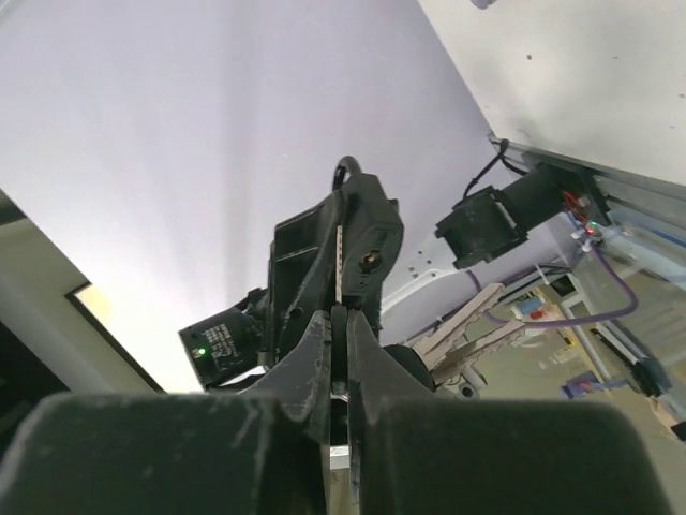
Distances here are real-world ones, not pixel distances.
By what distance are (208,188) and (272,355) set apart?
0.684 metres

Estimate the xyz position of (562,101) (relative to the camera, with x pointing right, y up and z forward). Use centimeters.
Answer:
(18.9, 13.8, 35.8)

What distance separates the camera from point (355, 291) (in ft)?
0.797

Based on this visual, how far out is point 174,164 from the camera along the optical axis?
867mm

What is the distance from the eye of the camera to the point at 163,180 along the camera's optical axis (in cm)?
88.1

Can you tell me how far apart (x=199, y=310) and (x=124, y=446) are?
1.012m

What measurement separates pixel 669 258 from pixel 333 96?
61.8cm

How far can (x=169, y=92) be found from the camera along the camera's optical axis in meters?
0.819

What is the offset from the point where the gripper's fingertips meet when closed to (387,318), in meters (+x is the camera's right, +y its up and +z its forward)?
(0.095, -0.108, 0.762)

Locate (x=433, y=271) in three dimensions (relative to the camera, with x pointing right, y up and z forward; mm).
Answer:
(117, -15, 547)

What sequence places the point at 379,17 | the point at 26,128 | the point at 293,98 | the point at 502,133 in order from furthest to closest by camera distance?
the point at 26,128, the point at 293,98, the point at 379,17, the point at 502,133

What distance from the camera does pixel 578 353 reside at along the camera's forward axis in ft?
6.976

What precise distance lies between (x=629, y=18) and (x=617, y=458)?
264mm

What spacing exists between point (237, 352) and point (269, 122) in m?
0.595

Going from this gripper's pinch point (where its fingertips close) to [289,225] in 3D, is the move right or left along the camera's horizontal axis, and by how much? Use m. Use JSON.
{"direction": "left", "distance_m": 0.035}

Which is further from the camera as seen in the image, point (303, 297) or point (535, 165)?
point (535, 165)

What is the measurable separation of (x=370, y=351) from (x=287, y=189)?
79.4 centimetres

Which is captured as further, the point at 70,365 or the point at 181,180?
the point at 70,365

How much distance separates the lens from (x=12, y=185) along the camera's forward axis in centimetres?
91.5

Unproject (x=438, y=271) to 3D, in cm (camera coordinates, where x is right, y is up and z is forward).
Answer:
(12.3, -1.5, 54.5)

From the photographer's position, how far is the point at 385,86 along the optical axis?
0.779m

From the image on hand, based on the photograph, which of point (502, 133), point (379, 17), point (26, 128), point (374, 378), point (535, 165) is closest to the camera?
point (374, 378)

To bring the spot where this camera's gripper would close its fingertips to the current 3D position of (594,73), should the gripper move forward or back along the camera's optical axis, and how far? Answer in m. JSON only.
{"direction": "forward", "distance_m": 0.129}

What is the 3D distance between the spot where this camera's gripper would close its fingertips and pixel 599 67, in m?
0.250

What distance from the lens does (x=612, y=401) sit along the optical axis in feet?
8.570

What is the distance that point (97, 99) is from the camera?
834mm

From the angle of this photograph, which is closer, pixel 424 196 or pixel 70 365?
pixel 424 196
